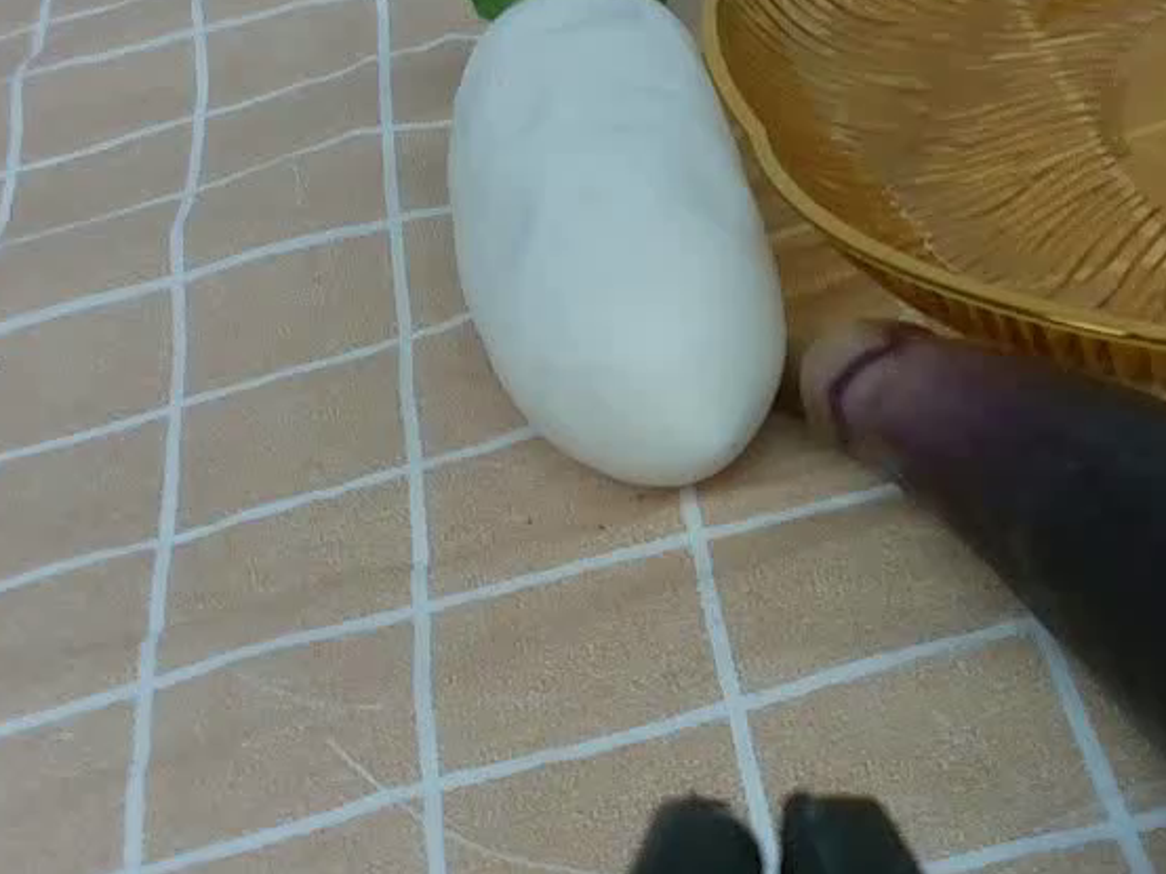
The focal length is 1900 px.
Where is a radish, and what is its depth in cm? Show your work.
Position in the image: (605, 215)
Endpoints: (453, 213), (734, 150)
Size in the image = sqrt((734 - 453)^2 + (213 - 150)^2) = 288 px
Physical size: about 4.9 cm
Depth = focal length * physical size / size in the image = 1900 * 4.9 / 288 = 32.3 cm
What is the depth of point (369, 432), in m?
0.35
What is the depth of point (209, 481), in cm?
35.5
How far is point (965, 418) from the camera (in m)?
0.28
